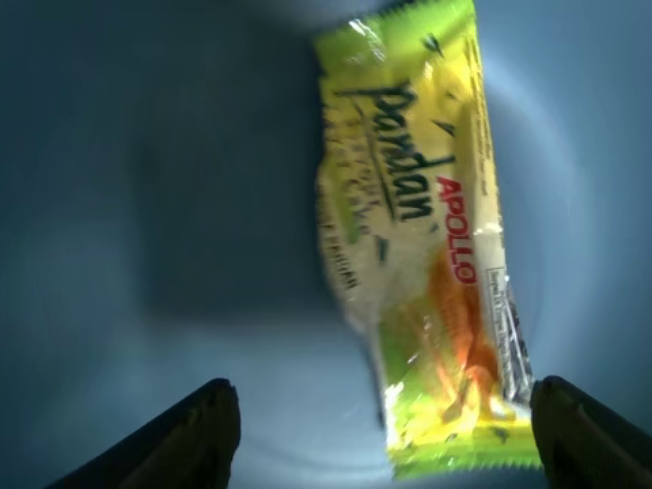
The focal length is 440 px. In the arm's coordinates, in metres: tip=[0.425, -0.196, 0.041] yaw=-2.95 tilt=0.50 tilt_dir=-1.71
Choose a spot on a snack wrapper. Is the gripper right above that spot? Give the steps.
Snack wrapper: pixel (412, 245)
Going straight down, the gripper lands at: (353, 352)
Gap right in the picture ≈ 0.013 m
Gap up in the picture ≈ 0.034 m
Picture right, in the arm's axes = (cos(yaw), sin(yaw)) = (cos(-2.95), sin(-2.95)) = (-0.982, -0.190)
Picture up, in the arm's axes = (-sin(yaw), cos(yaw)) = (0.190, -0.982)
Move = gap right * picture right + gap up * picture up = 0.013 * (-0.982, -0.190) + 0.034 * (0.190, -0.982) = (-0.006, -0.036) m
New position = tip + move = (0.425, -0.196) + (-0.006, -0.036) = (0.419, -0.232) m
Length of the move = sqrt((-0.006)^2 + (-0.036)^2) = 0.036 m
Lined up (within 0.02 m)? 0.036 >= 0.02, so no
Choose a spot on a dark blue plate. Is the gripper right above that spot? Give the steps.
Dark blue plate: pixel (106, 204)
Going straight down, the gripper lands at: (353, 352)
Gap right in the picture ≈ -0.067 m
Gap up in the picture ≈ 0.045 m
Picture right, in the arm's axes = (cos(yaw), sin(yaw)) = (cos(-2.95), sin(-2.95)) = (-0.982, -0.190)
Picture up, in the arm's axes = (-sin(yaw), cos(yaw)) = (0.190, -0.982)
Move = gap right * picture right + gap up * picture up = -0.067 * (-0.982, -0.190) + 0.045 * (0.190, -0.982) = (0.074, -0.031) m
New position = tip + move = (0.425, -0.196) + (0.074, -0.031) = (0.499, -0.227) m
Length of the move = sqrt(0.074^2 + (-0.031)^2) = 0.080 m
Lined up (within 0.02 m)? 0.080 >= 0.02, so no
